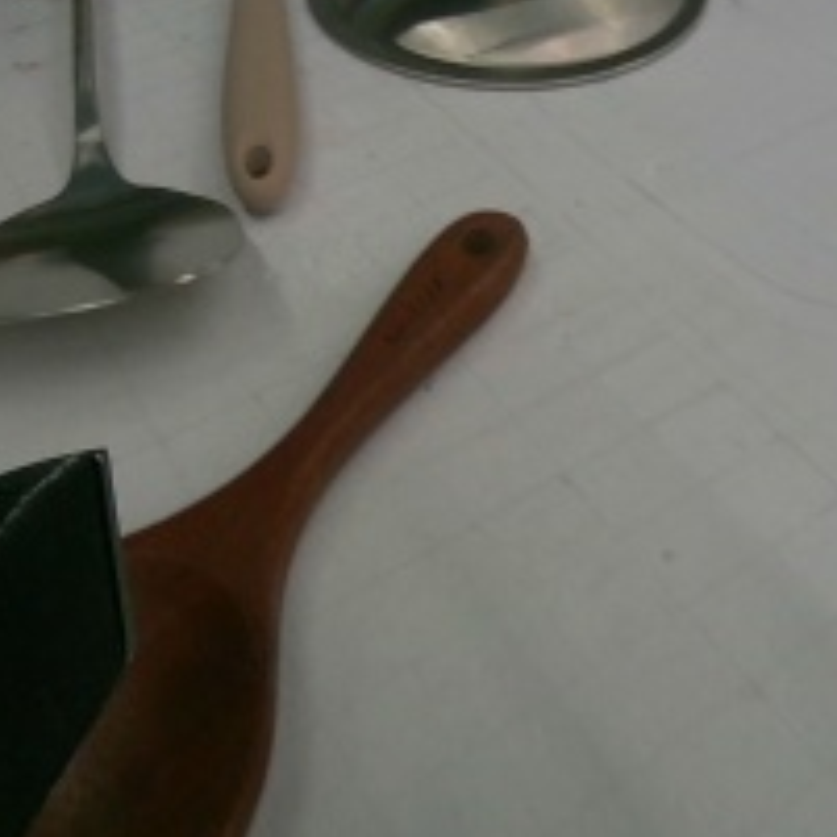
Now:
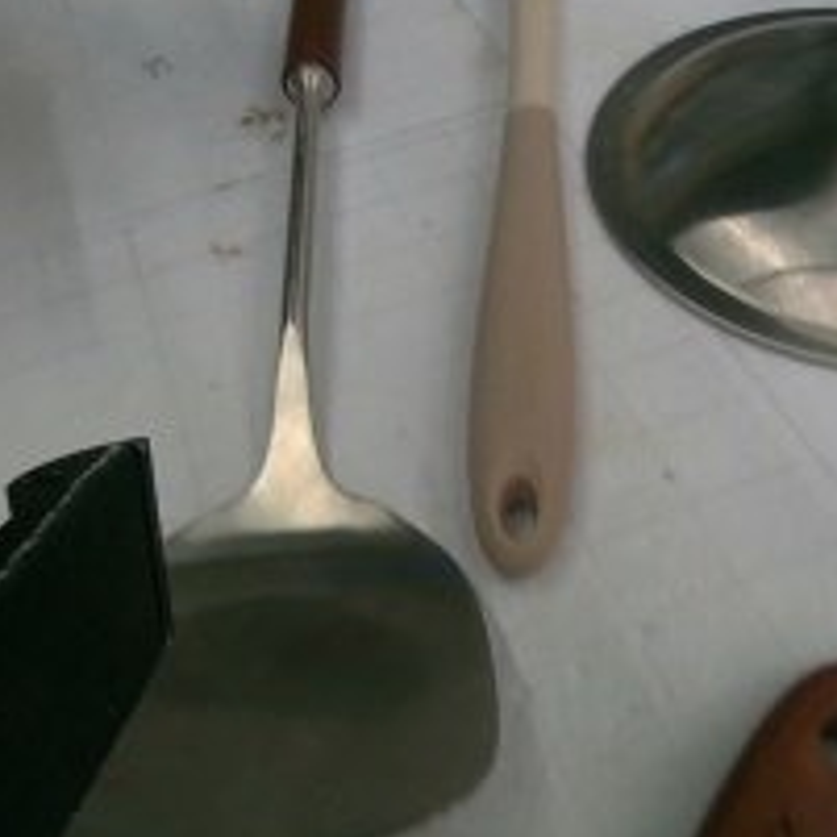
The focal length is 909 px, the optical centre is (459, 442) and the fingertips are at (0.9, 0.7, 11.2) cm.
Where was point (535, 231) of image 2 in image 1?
[262, 10]
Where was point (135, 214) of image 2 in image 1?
out of view
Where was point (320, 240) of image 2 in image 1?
[101, 48]
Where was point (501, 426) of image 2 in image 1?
[243, 121]
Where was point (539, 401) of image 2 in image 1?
[268, 103]
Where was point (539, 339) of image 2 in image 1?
[266, 71]
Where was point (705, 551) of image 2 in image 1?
[397, 190]
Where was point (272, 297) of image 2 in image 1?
[67, 87]
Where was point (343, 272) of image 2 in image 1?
[122, 71]
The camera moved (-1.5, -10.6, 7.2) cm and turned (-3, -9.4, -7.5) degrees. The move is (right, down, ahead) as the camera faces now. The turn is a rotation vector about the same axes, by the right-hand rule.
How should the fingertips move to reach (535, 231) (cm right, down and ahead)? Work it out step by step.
In image 1: (262, 10)
Lens distortion: small
Without the rotation = (262, 10) rotated by (3, 9.4, 7.5) degrees = (472, -55)
Parallax in y = -55 − 231 = -286 px
Pixels from centre = -55 − 442 = -497 px
Depth = (focal length × move down − pixels from centre × move ahead) / parallax = (909 × (-10.6) − (-497) × 7.2) / (-286) = (-9635.4 − (-3578.4)) / (-286) = -6057 / (-286) = 21.2 cm
Right of the camera = (x − centre x) × depth / focal length = (535 − 459) × 21.2 / 909 = 1.8 cm
Down from the camera = (y − centre y) × depth / focal length = (231 − 442) × 21.2 / 909 = -4.9 cm
Offset = (right, down, depth) − fingertips = (1.8, -4.9, 21.2) − (0.9, 0.7, 11.2) = (0.9, -5.6, 10.0) cm
Between the fingers? no
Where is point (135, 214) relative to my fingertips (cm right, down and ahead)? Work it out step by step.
In image 1: out of view, so can't triangulate
Estimated depth ≈ 25.3 cm
Right of the camera = (x − centre x) × depth / focal length = (135 − 459) × 25.3 / 909 = -9.0 cm
Down from the camera = (y − centre y) × depth / focal length = (214 − 442) × 25.3 / 909 = -6.3 cm
Offset = (right, down, depth) − fingertips = (-9.0, -6.3, 25.3) − (0.9, 0.7, 11.2) = (-9.9, -7.0, 14.1) cm
Between the fingers? no
